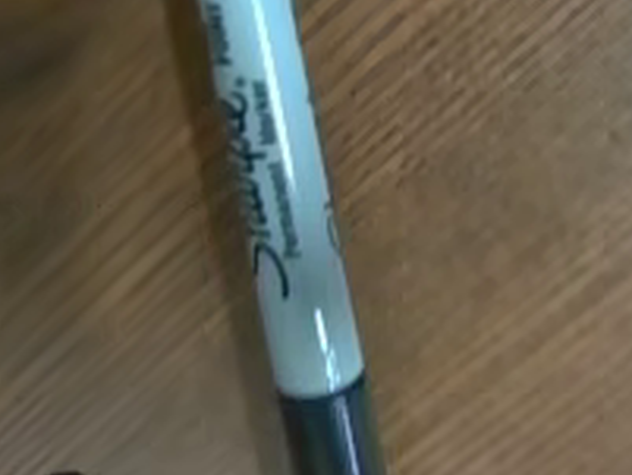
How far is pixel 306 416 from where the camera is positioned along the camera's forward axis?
141 mm

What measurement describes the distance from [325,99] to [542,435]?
0.060 metres

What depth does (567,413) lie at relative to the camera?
0.150 m

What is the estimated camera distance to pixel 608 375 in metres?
0.147

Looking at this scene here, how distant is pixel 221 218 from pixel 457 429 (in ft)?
0.154

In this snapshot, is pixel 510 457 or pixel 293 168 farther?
pixel 510 457

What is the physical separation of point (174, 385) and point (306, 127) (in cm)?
4.8

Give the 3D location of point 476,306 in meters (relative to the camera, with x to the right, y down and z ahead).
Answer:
(0.023, 0.010, 0.145)

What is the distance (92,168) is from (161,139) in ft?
0.035

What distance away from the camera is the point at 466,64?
0.436 feet

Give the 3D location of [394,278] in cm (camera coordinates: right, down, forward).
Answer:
(1.1, 0.6, 14.5)

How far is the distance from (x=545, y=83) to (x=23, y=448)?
0.095m

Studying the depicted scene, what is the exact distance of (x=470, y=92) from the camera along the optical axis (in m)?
0.134

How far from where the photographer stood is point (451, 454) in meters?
0.155

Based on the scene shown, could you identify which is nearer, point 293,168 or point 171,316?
point 293,168

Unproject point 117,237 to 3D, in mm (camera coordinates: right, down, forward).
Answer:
(-27, 0, 147)

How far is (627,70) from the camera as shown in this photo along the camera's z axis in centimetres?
13.1

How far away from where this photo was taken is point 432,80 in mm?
134

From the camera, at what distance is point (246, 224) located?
0.473 ft
